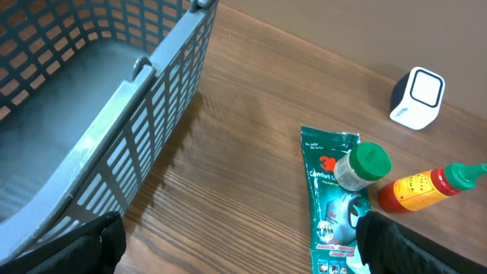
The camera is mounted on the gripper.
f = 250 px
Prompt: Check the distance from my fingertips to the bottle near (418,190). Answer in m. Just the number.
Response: 0.430

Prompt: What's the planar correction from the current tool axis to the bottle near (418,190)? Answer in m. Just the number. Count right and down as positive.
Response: (0.290, 0.187)

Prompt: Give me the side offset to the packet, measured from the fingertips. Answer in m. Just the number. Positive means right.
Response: 0.172

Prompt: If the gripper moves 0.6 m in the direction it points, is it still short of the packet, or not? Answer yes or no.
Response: No.

